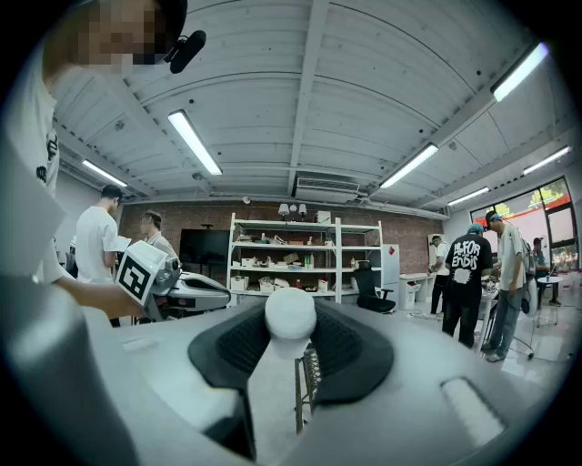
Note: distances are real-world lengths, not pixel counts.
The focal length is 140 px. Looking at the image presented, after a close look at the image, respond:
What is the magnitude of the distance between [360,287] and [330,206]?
191.8 cm

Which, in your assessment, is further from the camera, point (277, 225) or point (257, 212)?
point (257, 212)

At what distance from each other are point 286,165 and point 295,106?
3.637 ft

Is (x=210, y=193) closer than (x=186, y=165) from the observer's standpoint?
No

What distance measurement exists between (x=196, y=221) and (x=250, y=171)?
5.844 feet

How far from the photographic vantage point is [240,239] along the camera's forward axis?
2.422m

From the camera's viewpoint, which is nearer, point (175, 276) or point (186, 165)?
point (175, 276)

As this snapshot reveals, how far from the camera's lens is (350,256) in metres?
2.982

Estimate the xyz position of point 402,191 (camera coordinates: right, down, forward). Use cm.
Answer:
(282.9, -107.1, 283.2)

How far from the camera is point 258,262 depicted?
7.946 feet

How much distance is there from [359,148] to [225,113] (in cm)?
191.2

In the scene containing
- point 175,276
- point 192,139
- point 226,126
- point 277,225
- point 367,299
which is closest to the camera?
point 175,276

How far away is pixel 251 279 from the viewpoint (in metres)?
2.698

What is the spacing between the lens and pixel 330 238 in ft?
9.797

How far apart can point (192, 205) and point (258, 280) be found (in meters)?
2.489

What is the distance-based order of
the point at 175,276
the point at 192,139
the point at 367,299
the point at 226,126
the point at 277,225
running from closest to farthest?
the point at 175,276 → the point at 192,139 → the point at 226,126 → the point at 367,299 → the point at 277,225

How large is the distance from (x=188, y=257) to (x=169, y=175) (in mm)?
1872

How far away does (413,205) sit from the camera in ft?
10.675

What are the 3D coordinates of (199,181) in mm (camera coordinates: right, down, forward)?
(-2002, -1146, 2576)

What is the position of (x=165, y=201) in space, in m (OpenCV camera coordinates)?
(-3.389, -0.868, 2.872)

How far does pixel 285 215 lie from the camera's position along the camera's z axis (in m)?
2.601

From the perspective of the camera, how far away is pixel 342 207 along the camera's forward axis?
10.492 ft

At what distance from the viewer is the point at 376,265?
100.77 inches
